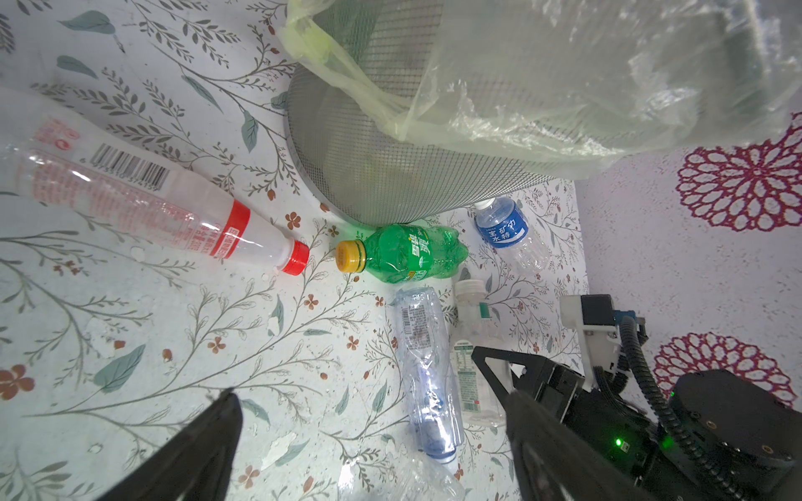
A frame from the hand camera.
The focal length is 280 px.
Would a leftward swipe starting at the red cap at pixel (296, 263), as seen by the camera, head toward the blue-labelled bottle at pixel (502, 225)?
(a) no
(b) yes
(a)

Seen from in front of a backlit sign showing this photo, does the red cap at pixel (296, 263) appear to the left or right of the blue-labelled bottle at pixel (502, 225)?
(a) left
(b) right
(a)

